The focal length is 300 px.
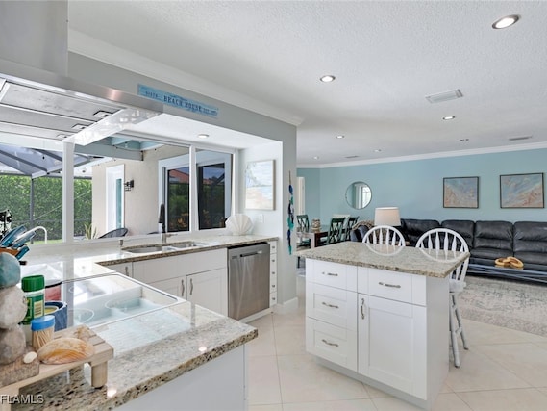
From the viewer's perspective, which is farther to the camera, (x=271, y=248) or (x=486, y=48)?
(x=271, y=248)

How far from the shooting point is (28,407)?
2.14 ft

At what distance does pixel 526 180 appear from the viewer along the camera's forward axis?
17.4ft

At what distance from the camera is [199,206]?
3.82 metres

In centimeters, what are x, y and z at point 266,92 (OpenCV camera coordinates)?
(-6, -107, 287)

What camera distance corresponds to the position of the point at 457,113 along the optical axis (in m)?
3.43

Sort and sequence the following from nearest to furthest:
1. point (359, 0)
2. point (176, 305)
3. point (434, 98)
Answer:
point (176, 305), point (359, 0), point (434, 98)

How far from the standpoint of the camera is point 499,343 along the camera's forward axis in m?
2.73

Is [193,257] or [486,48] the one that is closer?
[486,48]

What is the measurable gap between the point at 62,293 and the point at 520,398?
9.43 feet

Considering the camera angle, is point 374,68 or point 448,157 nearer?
point 374,68

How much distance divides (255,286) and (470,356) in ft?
6.95

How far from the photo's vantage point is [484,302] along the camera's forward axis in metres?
3.76

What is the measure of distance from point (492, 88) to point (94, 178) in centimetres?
380

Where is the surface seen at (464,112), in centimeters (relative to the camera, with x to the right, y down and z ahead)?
(221, -108, 338)

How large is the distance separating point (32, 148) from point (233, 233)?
2.15 meters

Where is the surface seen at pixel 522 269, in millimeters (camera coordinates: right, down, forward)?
(3508, 893, 4092)

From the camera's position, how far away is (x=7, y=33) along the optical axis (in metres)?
0.88

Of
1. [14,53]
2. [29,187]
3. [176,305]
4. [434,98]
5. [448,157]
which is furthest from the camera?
[448,157]

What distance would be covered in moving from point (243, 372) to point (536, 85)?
3.33 metres

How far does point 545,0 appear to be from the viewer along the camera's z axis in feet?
4.96

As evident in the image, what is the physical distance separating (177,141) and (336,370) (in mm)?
2853

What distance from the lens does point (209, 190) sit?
3.94m
